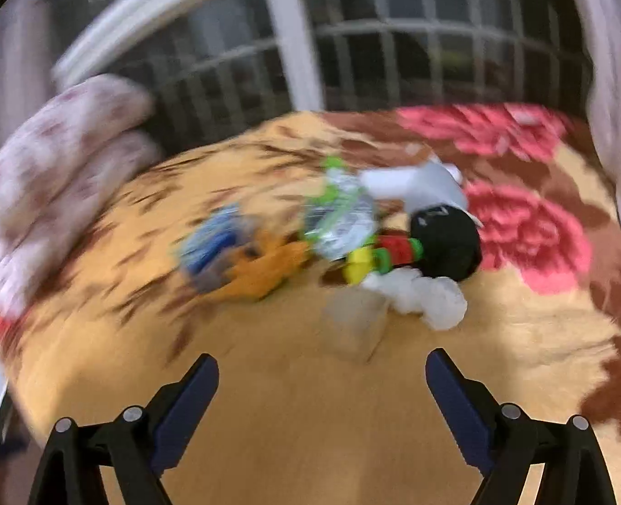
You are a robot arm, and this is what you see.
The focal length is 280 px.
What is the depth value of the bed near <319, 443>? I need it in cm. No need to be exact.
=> about 13 cm
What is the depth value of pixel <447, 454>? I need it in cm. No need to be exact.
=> about 11 cm
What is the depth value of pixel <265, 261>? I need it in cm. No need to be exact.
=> about 24 cm
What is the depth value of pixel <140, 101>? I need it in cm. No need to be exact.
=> about 57 cm
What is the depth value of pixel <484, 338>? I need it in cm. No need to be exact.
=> about 17 cm
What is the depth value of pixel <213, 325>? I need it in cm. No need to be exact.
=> about 23 cm
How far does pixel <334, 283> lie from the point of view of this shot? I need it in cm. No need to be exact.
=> about 24 cm
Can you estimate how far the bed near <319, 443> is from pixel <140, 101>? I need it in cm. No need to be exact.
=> about 82 cm
